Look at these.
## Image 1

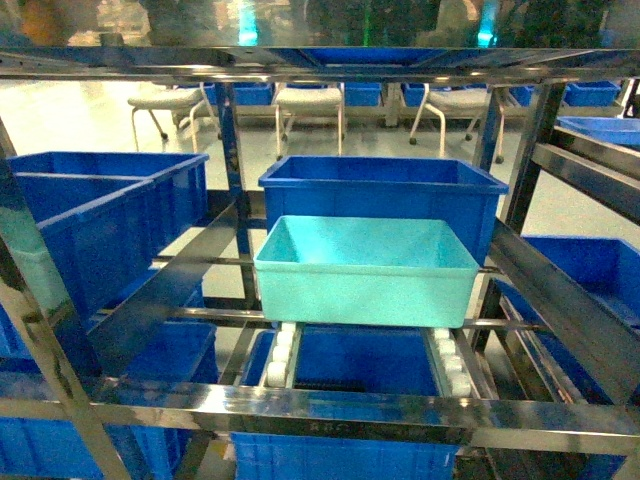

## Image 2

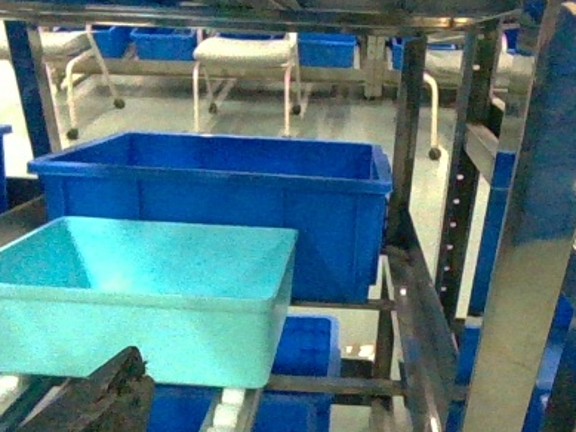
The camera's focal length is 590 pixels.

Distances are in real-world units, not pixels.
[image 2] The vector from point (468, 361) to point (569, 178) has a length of 13.8 centimeters.
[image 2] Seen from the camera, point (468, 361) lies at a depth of 35.8 centimeters.
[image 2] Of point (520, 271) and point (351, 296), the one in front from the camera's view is point (520, 271).
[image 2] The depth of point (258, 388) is 60.0 centimeters.
